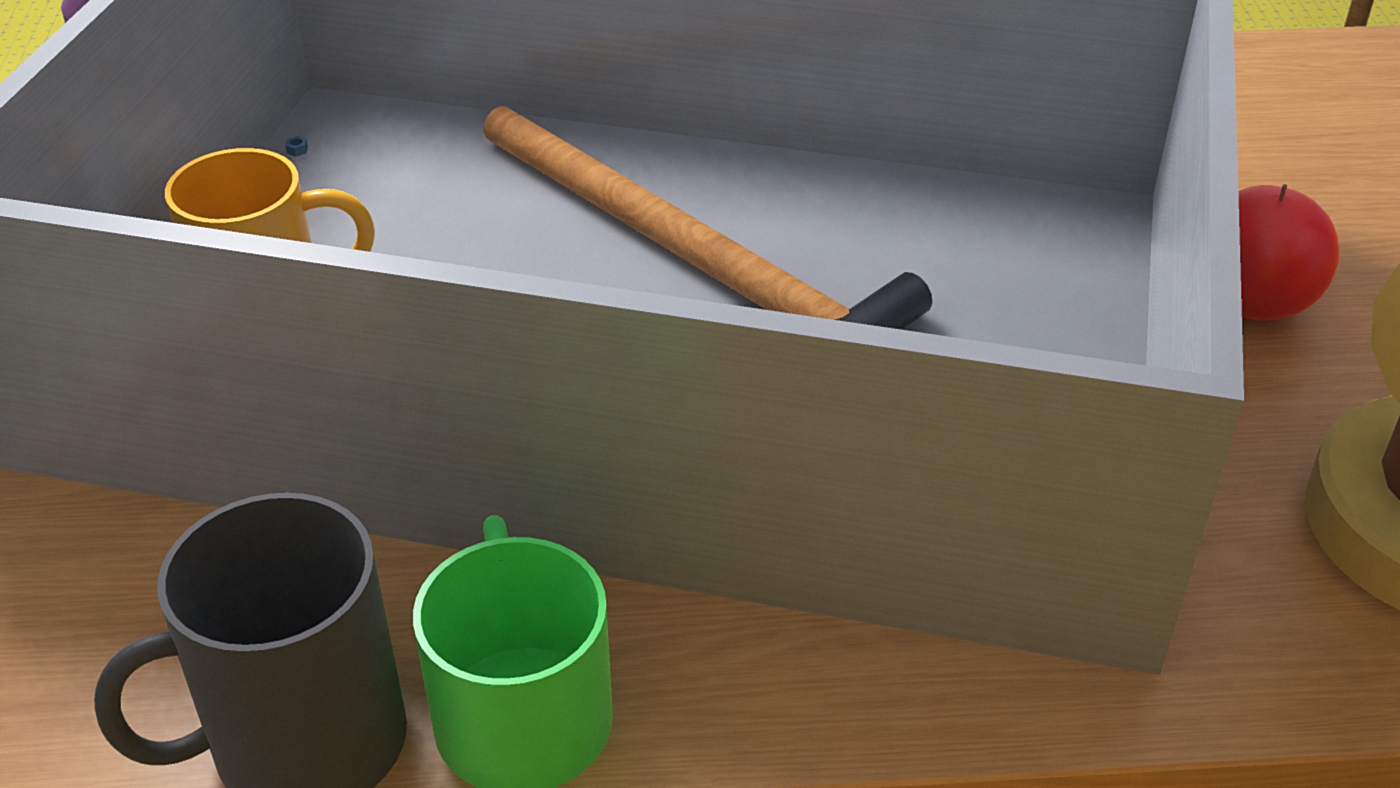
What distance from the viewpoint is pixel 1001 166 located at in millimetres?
1028

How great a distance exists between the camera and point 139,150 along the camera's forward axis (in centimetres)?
91.0

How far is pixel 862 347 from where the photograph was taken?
2.127ft

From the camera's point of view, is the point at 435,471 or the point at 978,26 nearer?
the point at 435,471

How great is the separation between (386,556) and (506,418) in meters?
0.117

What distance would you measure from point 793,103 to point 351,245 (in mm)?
296

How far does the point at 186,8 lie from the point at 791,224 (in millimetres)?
382

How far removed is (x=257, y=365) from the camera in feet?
2.424

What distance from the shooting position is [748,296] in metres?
0.924

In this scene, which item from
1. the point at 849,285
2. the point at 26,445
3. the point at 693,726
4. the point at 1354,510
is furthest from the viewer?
the point at 849,285

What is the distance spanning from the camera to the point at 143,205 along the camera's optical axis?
0.923 metres

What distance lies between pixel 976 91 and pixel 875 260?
0.131m

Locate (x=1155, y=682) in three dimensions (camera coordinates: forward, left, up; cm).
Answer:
(73.2, -20.9, -13.2)

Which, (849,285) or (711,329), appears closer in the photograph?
(711,329)

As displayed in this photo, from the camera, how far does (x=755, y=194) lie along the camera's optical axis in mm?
1017

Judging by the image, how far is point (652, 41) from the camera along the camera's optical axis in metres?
1.027

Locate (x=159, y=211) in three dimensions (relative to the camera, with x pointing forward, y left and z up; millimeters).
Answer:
(942, 319, 108)
